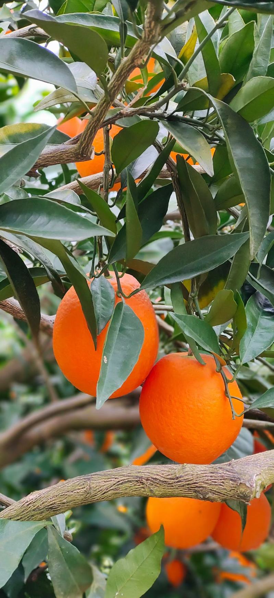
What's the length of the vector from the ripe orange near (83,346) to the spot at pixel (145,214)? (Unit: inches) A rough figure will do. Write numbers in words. four inches
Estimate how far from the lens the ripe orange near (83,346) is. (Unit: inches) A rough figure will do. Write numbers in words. twenty-one inches
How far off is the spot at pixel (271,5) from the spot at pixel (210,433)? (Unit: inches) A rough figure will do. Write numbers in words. eleven inches
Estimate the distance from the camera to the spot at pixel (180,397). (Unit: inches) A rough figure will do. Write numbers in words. twenty-two inches
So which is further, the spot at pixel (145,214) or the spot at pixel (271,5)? the spot at pixel (145,214)
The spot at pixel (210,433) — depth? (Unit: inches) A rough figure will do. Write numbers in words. twenty-two inches
